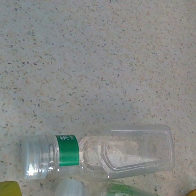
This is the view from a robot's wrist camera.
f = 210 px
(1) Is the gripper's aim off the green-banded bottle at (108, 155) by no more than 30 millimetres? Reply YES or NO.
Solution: NO
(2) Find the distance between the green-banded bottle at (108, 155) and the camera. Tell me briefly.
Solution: 202 millimetres from the camera.
